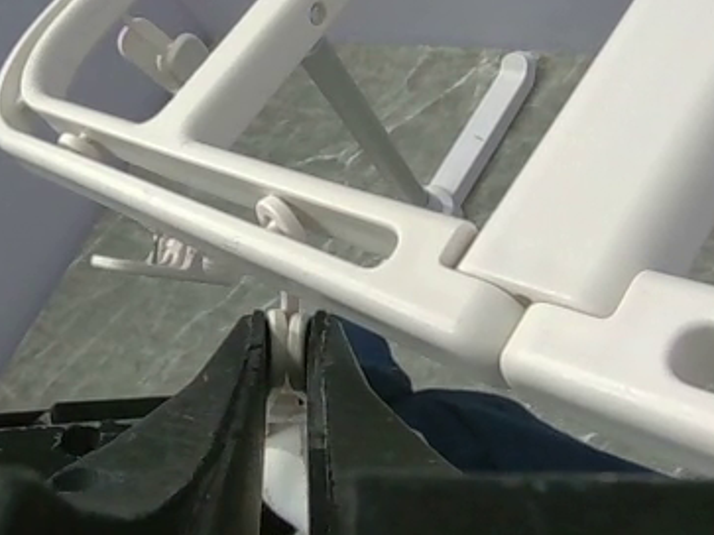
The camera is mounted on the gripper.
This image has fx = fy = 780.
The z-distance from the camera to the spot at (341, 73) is 52.9 centimetres.
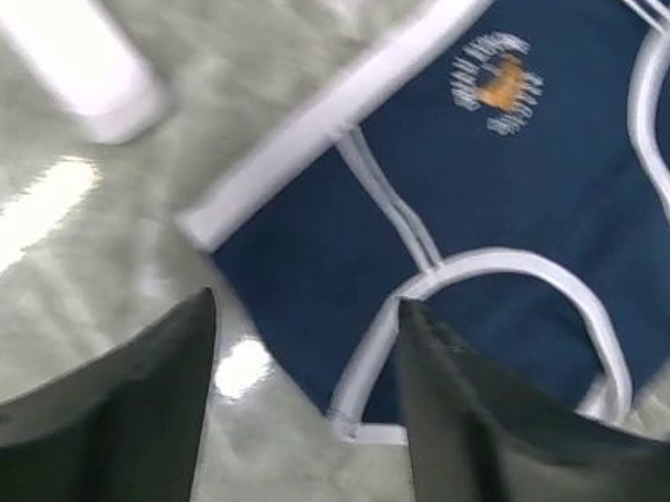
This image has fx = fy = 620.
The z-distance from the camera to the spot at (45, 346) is 22.8 centimetres.
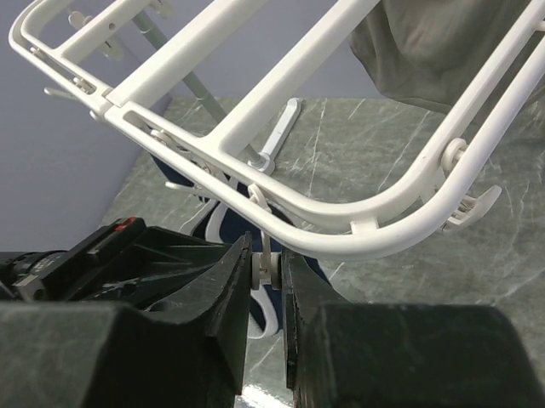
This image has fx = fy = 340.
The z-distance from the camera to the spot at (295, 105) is 78.8 centimetres.
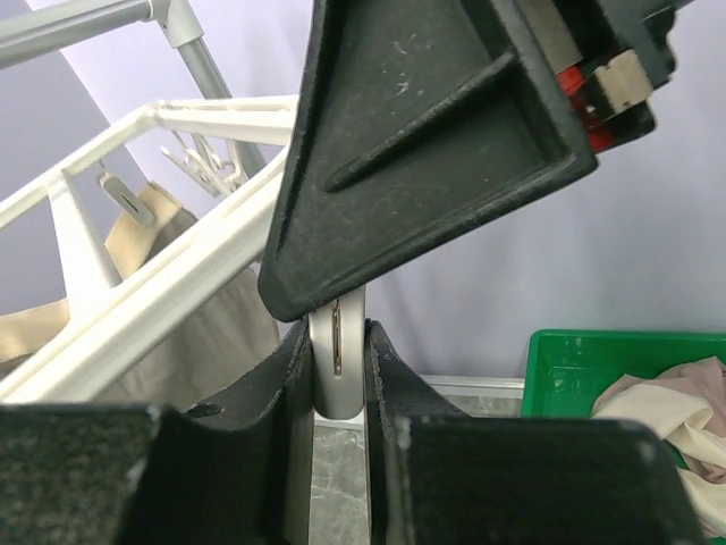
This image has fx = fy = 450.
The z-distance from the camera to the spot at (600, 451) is 3.2 centimetres.
